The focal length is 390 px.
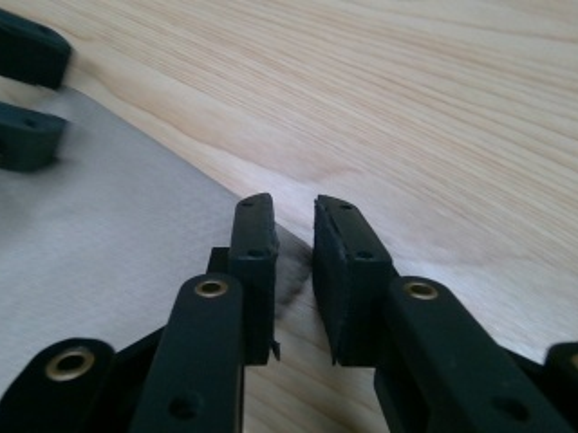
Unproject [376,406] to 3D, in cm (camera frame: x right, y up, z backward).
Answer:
(2.1, -4.6, -9.5)

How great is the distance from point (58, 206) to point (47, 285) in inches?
1.14

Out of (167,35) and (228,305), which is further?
(167,35)

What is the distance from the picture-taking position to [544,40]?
15.0 centimetres

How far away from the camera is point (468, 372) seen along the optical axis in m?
0.052

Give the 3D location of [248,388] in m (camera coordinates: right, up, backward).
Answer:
(-0.010, -0.044, -0.099)

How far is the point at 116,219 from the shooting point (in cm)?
12.6

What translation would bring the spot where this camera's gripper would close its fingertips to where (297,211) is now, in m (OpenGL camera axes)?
(0.002, 0.008, -0.010)

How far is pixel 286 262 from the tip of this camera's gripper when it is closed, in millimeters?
13

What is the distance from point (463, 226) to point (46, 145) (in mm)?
138

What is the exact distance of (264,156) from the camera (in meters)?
0.134

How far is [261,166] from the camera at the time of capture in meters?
0.131

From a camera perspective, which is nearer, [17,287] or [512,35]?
[17,287]

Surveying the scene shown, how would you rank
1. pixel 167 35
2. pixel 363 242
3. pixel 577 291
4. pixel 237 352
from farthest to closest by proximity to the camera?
1. pixel 167 35
2. pixel 577 291
3. pixel 363 242
4. pixel 237 352

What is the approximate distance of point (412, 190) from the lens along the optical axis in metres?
0.123

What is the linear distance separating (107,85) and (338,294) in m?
0.135

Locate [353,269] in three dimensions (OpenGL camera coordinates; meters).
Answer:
(0.011, -0.010, -0.072)

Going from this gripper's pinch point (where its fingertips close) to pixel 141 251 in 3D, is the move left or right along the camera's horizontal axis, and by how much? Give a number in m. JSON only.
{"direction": "left", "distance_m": 0.047}

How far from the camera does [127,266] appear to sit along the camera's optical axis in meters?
0.117

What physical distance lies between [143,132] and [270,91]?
0.050m

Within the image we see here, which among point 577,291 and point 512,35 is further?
point 512,35

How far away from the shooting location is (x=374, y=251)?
0.075 m

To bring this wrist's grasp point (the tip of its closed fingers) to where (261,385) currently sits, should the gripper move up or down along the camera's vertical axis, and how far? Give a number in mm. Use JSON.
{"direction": "down", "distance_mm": 36}

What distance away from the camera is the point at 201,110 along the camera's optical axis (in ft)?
0.479

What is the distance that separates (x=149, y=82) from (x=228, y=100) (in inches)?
1.44

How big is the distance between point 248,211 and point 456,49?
11.3 cm

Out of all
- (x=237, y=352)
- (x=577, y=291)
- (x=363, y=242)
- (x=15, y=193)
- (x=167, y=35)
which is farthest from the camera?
(x=167, y=35)
